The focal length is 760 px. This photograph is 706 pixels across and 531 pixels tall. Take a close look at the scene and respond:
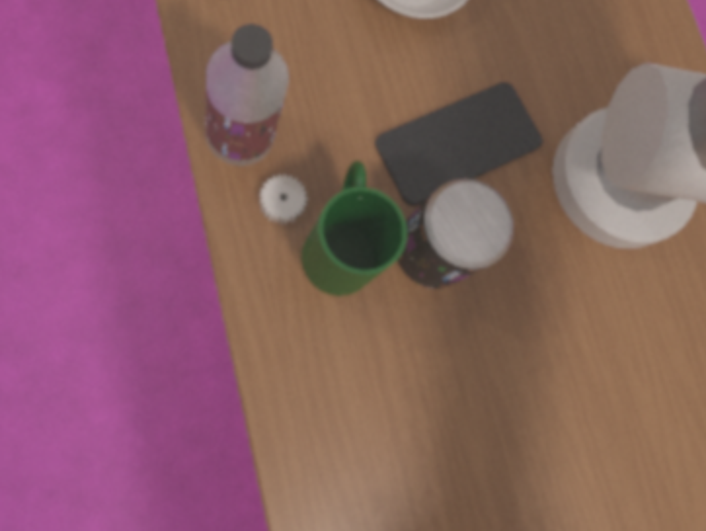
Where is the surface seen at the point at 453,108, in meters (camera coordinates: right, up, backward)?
(0.099, 0.154, -0.743)

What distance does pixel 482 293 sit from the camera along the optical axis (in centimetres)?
72.1

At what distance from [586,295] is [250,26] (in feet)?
1.353

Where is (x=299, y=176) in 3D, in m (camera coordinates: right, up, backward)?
(-0.050, 0.083, -0.708)

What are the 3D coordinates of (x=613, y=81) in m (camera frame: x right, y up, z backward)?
(0.272, 0.193, -0.792)

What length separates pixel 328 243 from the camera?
698 mm

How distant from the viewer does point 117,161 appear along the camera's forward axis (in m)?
1.509

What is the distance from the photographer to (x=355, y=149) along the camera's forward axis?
0.724 metres

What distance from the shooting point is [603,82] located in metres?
0.790

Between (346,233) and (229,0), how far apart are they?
0.849 ft

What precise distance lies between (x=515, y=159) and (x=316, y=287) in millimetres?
236

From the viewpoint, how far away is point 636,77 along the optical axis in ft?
2.094

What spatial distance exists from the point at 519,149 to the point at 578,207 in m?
0.080

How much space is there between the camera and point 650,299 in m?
0.752

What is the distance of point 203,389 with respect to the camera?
4.794 feet

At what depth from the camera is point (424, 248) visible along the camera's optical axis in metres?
0.628
